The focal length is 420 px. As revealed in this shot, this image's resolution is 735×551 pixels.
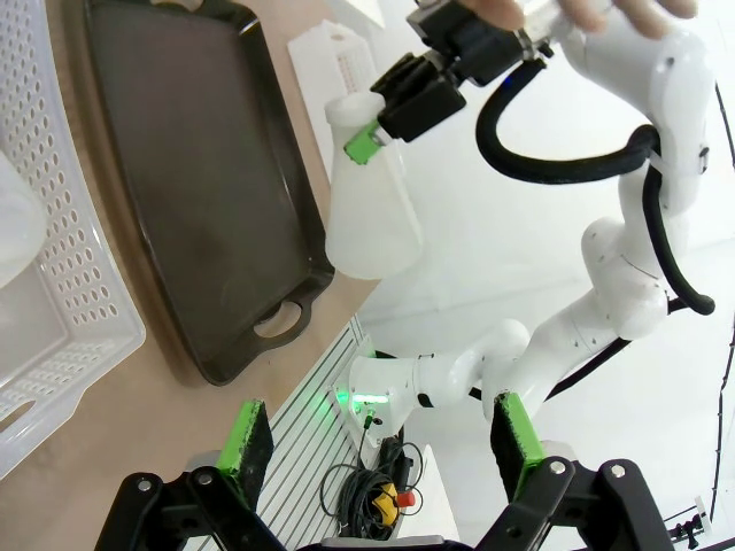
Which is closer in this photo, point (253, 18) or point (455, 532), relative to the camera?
point (253, 18)

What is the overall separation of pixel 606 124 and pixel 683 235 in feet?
2.771

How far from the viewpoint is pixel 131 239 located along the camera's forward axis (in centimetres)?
29.7

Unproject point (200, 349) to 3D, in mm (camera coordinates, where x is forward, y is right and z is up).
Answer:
(348, -148, -61)

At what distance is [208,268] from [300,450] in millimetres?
476

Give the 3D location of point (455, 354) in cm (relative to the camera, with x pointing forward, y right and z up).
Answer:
(89.4, 19.5, -16.1)

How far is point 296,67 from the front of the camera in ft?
1.908

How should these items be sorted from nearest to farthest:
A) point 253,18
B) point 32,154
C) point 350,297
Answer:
point 32,154 → point 253,18 → point 350,297

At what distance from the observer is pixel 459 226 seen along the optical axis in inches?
50.60

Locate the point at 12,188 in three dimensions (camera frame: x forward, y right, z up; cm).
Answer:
(14.2, -16.7, 4.3)

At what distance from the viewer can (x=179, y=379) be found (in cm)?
32.0

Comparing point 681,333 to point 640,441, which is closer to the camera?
point 681,333

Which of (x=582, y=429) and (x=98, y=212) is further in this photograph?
(x=582, y=429)

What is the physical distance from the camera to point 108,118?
0.870 feet

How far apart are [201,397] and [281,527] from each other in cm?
40.3

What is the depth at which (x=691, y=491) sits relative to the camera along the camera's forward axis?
51.14 inches

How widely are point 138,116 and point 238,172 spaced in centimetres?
14.3

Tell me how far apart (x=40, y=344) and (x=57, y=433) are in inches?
2.33

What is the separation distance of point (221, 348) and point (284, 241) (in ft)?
0.577

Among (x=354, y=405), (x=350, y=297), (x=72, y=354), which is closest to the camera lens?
(x=72, y=354)

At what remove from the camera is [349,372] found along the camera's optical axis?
3.095 feet

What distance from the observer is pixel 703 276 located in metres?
1.035

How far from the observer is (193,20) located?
0.386 meters
